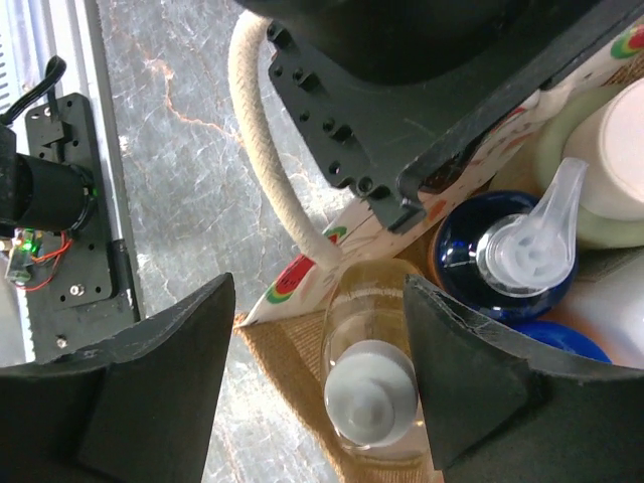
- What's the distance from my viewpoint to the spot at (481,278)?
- 15.4 centimetres
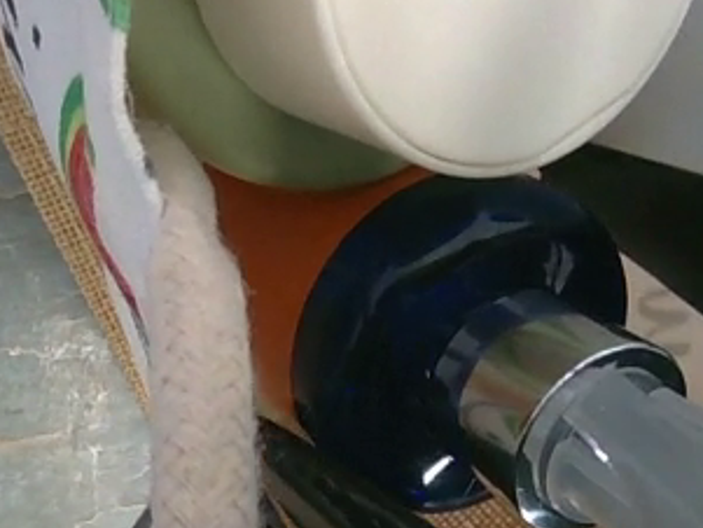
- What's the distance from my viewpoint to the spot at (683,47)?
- 13.2 centimetres
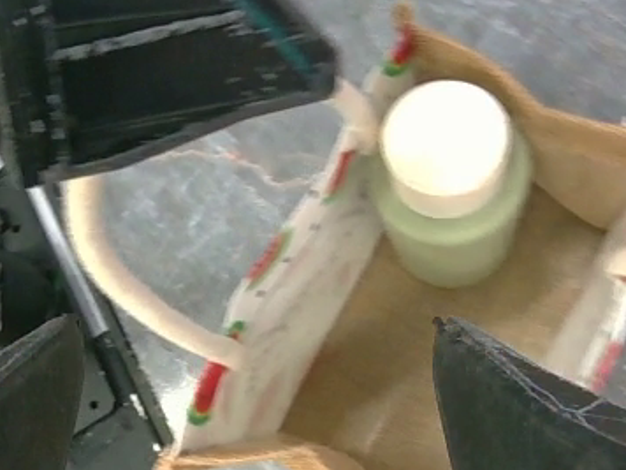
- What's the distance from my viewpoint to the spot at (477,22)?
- 44.7 centimetres
